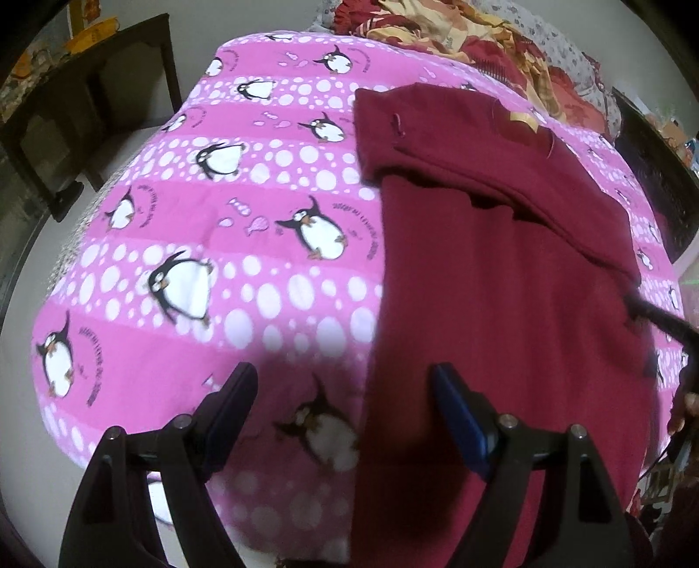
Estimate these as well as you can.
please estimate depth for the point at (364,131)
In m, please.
0.232m
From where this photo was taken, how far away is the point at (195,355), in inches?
5.6in
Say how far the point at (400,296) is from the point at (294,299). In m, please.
0.069m
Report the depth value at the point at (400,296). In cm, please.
16.5cm
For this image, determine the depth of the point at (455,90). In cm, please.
25.6cm
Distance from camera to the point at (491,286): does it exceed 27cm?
No
